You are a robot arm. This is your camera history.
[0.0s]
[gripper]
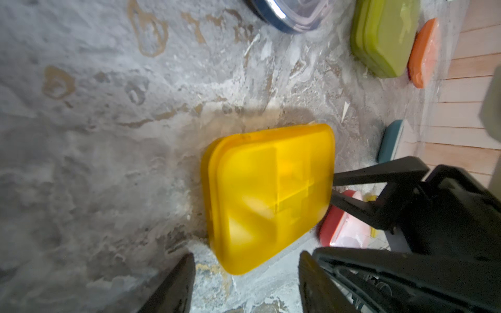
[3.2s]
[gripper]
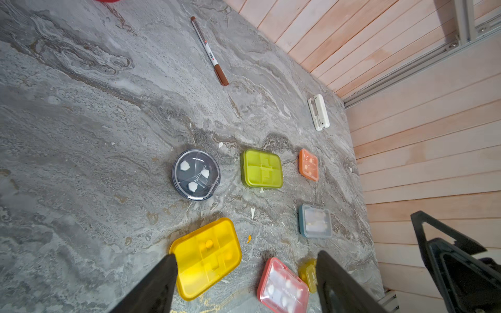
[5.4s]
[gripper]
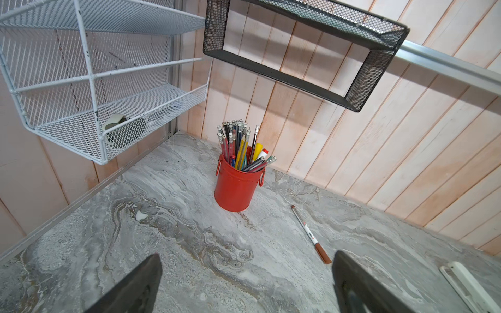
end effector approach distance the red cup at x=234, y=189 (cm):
23
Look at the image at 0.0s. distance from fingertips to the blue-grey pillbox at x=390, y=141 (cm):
26
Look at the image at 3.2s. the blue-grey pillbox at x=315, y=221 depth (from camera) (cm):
39
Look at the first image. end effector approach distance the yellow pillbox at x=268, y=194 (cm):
1
